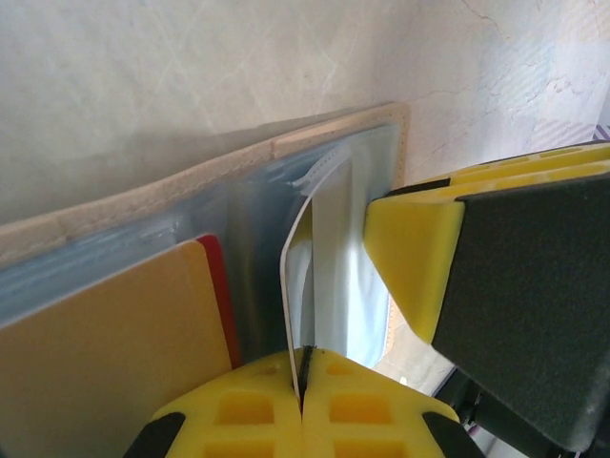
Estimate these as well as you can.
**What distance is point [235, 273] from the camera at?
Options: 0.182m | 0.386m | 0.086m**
0.086m

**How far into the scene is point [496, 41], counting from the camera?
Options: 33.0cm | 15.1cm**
15.1cm

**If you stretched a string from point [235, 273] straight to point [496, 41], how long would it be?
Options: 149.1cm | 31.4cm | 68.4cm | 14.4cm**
14.4cm

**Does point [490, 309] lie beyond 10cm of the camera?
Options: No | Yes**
No

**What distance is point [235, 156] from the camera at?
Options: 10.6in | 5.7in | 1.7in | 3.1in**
3.1in

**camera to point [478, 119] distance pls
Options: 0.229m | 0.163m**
0.163m

